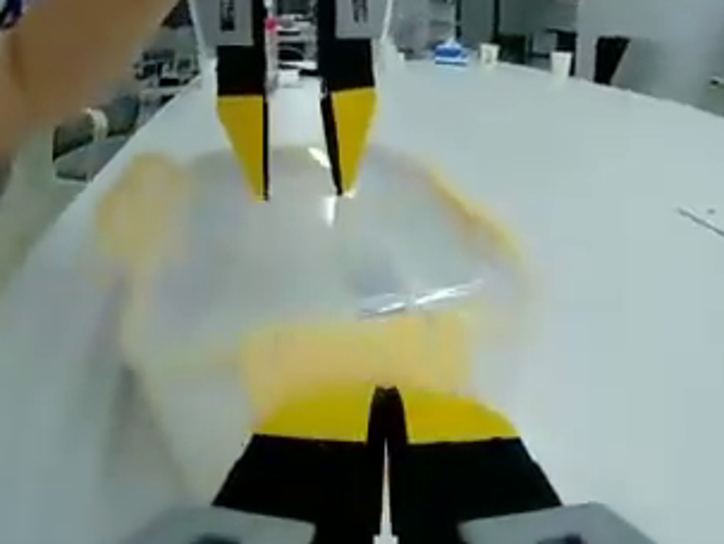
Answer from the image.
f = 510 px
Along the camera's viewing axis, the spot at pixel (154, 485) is 6.9 in out.
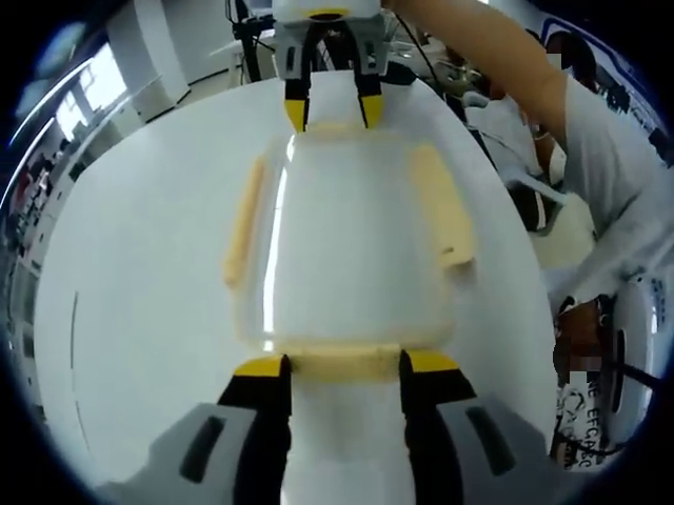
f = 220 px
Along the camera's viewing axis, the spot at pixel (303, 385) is 4.4 in out.
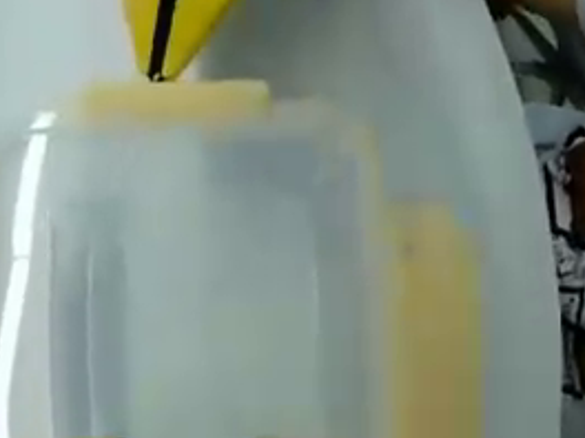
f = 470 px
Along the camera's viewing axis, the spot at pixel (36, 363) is 7.2 in out.
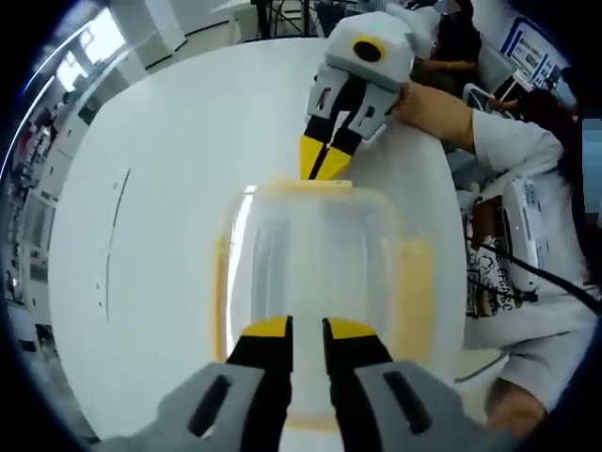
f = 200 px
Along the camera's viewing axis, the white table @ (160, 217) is 9.2 in out.
